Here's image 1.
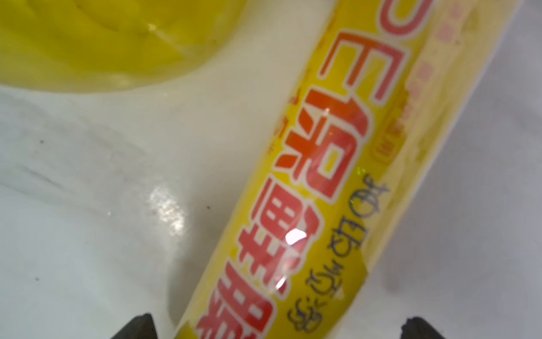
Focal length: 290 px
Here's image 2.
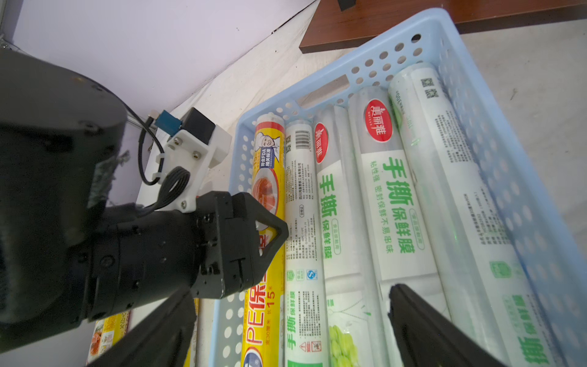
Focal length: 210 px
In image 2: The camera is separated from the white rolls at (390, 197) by nineteen centimetres.
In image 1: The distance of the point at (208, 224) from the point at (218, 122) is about three centimetres.
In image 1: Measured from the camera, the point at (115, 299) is eleven centimetres away.
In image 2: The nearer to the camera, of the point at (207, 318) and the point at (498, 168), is the point at (498, 168).
